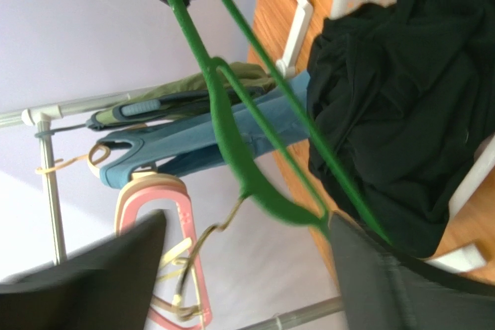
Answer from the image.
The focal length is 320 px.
Operator: What side-to-side motion aligns the claw with the blue cloth at (181, 139)?
Options: right 5 in | left 5 in
Robot: left 5 in
Operator: Compute the distance between the fingertips and the black cloth at (423, 66).
Options: 7 in | 16 in | 11 in | 5 in
Robot: 11 in
Operator: Along the gripper's pointing direction, would the blue cloth at (181, 139) lie beyond a 16 in advance?
Options: Yes | No
Robot: No
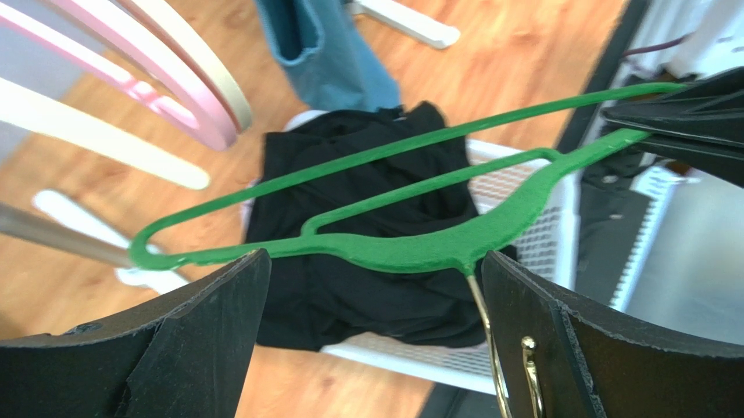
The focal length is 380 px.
Operator: What side-to-side motion aligns the claw with the blue cloth at (339, 77)?
Options: left 2 in | right 2 in
Robot: left 2 in
Operator: Compute the distance between the fingertips and the white basket at (458, 367).
Options: 1 in | 12 in | 3 in | 6 in
Robot: 12 in
Operator: Along the gripper's pointing direction, would the blue cloth at (339, 77) lie beyond a 28 in advance?
Options: No | Yes
Robot: No
